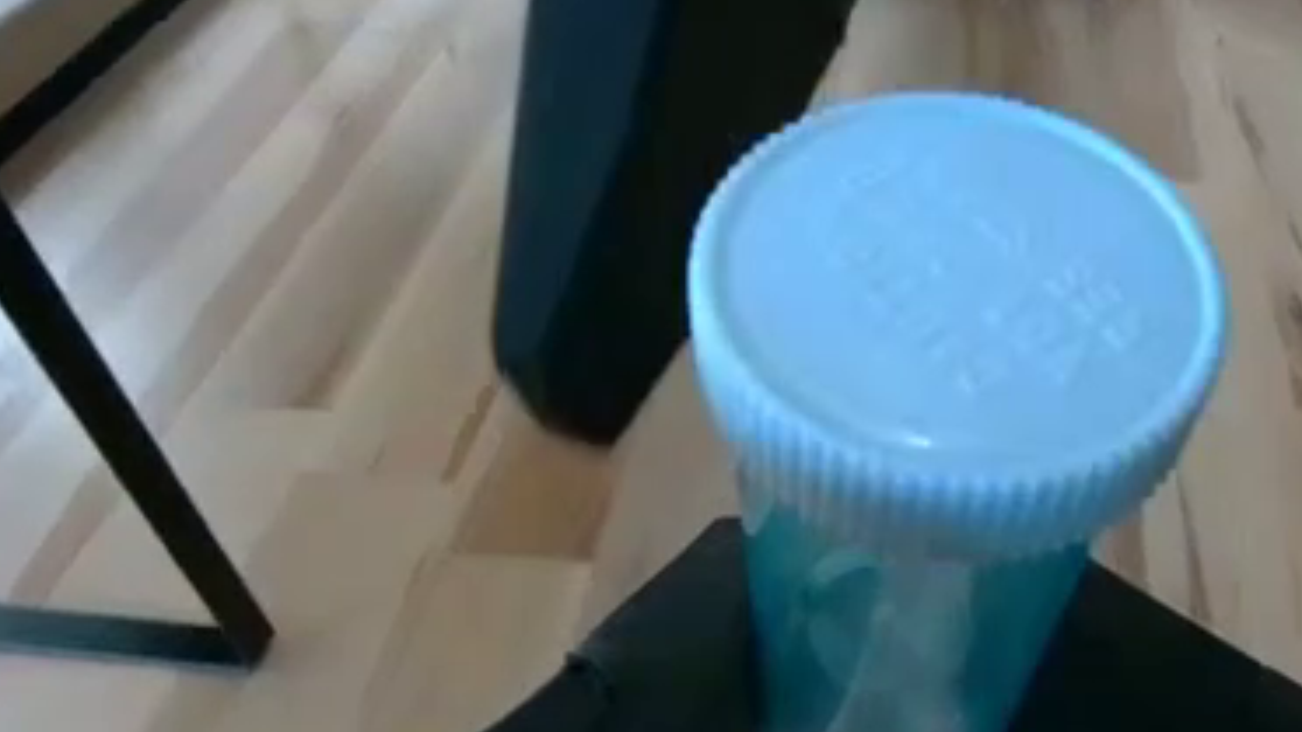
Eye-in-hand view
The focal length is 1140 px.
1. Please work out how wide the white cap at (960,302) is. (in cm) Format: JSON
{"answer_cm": 3}
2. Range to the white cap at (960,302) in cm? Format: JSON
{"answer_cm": 6}
